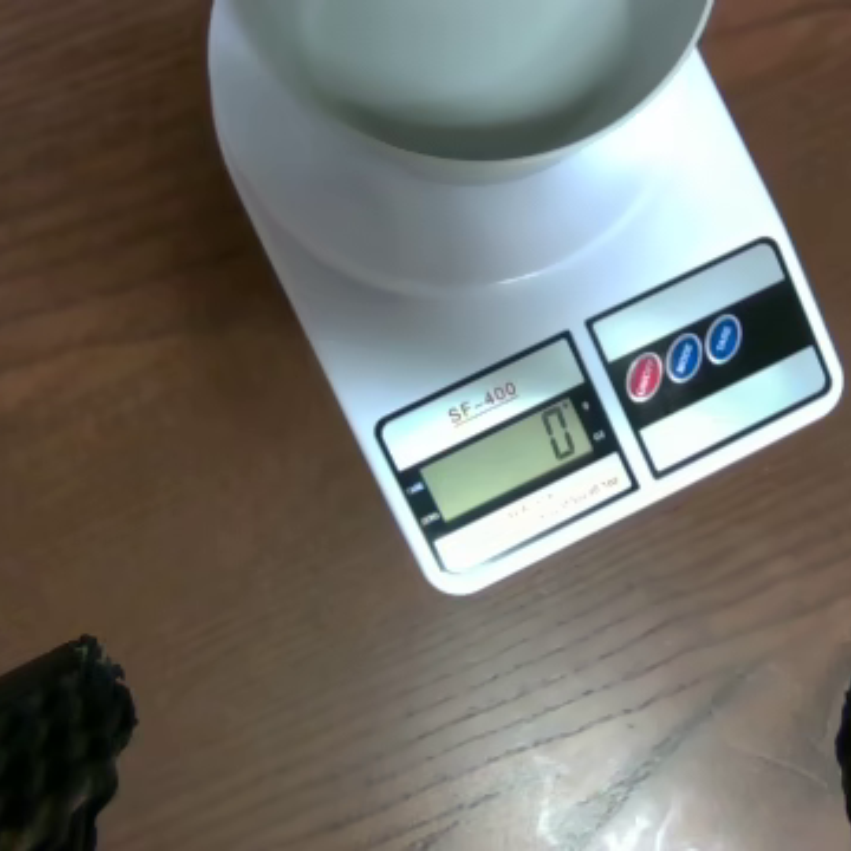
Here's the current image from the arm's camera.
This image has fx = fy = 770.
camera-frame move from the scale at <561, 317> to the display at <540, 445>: 7 millimeters to the left, 40 millimeters down and 2 millimeters forward
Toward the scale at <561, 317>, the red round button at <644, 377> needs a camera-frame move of 27 millimeters to the left, 18 millimeters up and 4 millimeters back.
